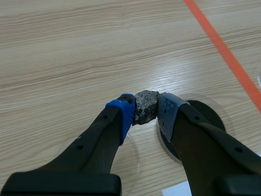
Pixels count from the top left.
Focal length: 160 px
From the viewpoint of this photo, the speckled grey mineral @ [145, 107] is 13 cm away.
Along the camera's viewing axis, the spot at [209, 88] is 22 cm out.
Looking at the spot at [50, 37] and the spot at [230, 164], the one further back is the spot at [50, 37].
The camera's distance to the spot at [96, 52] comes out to 24 cm.
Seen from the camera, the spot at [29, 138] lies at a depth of 18 cm.
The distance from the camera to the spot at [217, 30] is 28 cm.
